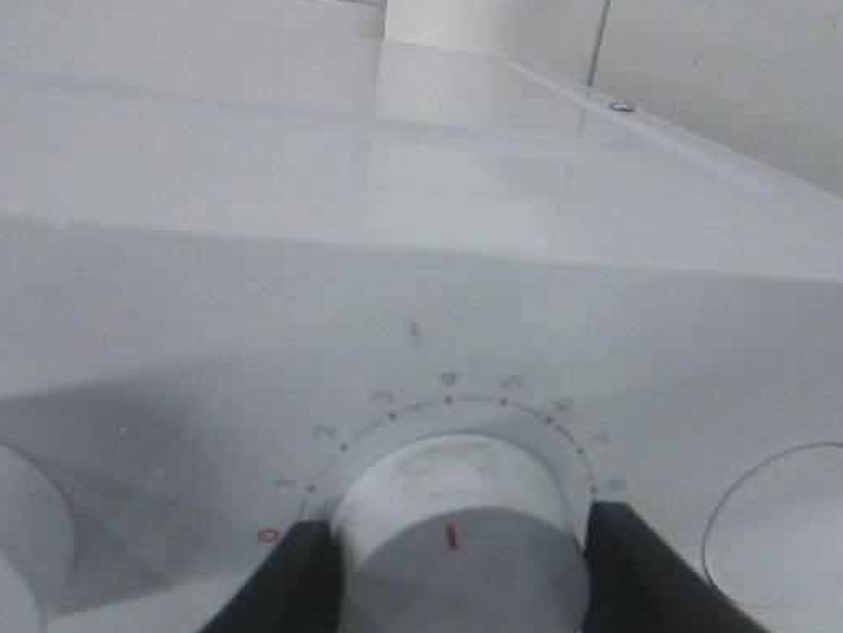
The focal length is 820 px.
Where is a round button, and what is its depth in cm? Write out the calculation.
Pixel: (465, 589)
Opposite edges: (347, 573), (583, 559)
Size in pixels = √((583 - 347)² + (573 - 559)²) = 236 px
True size ≈ 3.2 cm
Distance from the camera = focal length × true size / size in pixels = 820 × 3.2 / 236 = 11.1 cm
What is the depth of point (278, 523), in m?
0.124
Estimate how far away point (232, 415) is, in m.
0.115
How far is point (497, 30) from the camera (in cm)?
53.1
